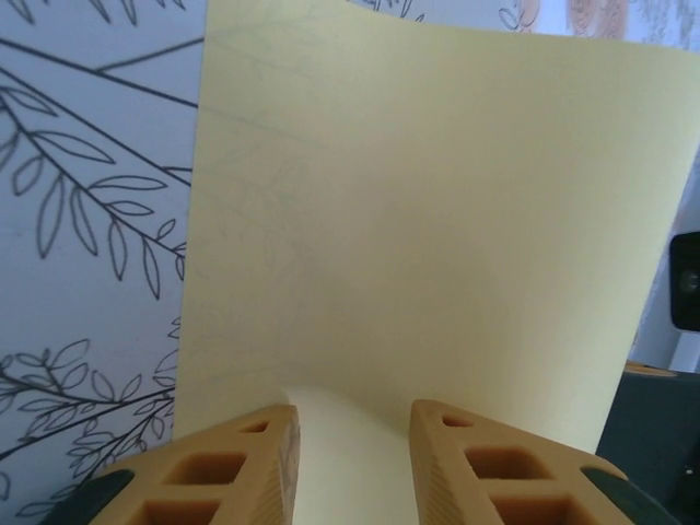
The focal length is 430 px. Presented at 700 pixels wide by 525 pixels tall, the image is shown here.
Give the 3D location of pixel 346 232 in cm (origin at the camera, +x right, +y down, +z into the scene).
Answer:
(0.0, -0.6, 8.9)

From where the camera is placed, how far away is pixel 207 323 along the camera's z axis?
0.072 meters

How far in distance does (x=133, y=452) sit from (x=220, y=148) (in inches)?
1.99

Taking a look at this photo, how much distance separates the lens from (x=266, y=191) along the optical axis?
74 mm

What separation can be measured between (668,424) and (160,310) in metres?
0.146

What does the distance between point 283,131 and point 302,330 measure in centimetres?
3.9

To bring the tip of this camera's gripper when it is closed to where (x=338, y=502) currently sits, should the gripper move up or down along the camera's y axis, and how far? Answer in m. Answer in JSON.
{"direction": "down", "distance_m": 0.025}

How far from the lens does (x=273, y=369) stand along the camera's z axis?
3.40 inches

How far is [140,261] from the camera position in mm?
62

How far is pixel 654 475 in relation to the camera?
12.9 cm

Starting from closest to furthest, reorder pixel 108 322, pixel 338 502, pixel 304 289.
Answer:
pixel 108 322 < pixel 304 289 < pixel 338 502

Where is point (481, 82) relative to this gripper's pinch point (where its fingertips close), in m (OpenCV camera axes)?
(0.029, -0.076, 0.005)

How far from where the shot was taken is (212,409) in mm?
78

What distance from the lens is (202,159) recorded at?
6.4 centimetres

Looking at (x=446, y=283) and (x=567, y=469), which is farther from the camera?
(x=446, y=283)

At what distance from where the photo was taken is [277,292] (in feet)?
0.267

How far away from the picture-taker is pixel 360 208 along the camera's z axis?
0.296 ft

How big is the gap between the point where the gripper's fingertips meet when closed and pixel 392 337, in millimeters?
22

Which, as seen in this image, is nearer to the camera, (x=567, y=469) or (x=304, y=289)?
(x=567, y=469)

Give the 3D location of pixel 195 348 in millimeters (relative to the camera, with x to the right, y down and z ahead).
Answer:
(-25, 14, 72)

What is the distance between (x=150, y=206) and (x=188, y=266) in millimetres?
11

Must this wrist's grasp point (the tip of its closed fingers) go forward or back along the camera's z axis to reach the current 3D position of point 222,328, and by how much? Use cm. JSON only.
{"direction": "back", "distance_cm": 1.8}

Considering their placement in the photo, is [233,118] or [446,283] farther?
[446,283]

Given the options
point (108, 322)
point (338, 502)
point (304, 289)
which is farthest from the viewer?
point (338, 502)

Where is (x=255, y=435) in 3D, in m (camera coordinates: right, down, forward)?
(-0.016, 0.030, 0.075)
